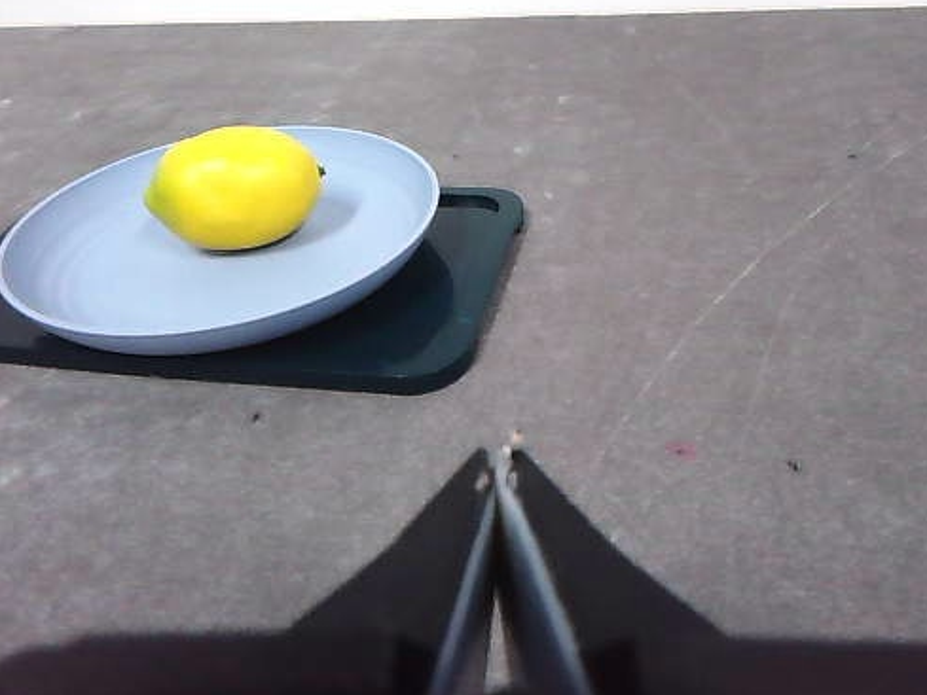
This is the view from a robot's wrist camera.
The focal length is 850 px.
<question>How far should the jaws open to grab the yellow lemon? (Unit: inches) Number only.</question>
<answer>3.0</answer>
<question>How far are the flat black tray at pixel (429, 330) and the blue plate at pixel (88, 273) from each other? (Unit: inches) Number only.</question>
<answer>6.7</answer>
